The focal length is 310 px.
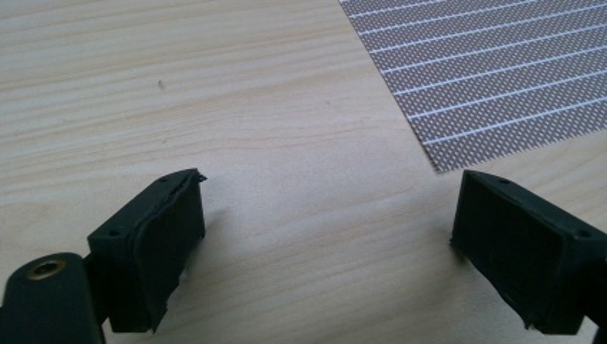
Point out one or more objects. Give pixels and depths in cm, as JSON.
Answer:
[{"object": "placemat", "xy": [500, 70], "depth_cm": 13.4}]

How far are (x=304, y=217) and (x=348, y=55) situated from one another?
0.08m

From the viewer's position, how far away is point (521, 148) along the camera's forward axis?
116 millimetres

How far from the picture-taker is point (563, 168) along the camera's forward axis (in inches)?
4.40

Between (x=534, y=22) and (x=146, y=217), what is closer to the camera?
(x=146, y=217)

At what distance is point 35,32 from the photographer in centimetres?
14.7

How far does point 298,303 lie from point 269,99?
0.08 metres

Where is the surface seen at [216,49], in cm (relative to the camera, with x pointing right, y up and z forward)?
(-4.0, 5.6, 14.1)

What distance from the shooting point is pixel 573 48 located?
0.14 m

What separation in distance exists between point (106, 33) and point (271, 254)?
0.13 meters

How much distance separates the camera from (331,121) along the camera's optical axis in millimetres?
122

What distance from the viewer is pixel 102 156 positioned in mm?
115

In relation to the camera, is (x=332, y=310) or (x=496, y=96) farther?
(x=496, y=96)

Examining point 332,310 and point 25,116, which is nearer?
point 332,310

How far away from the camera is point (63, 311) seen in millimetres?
48

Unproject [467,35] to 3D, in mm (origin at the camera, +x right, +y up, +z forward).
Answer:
(77, 64, 145)

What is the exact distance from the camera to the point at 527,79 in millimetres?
132

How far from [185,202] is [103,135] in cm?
6.6
